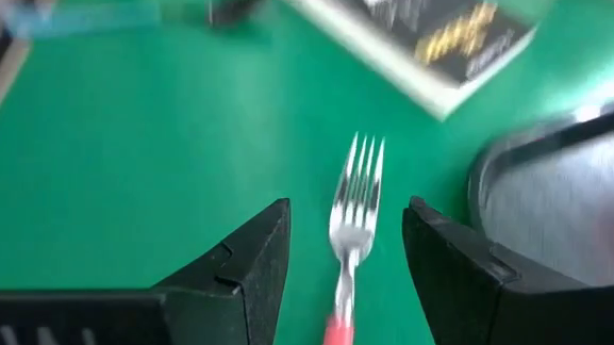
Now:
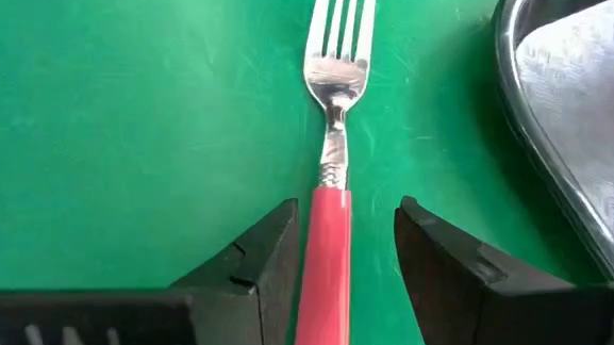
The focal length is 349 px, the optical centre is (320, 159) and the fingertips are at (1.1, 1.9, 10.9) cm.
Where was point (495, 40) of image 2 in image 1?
[468, 188]
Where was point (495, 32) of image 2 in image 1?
[468, 182]
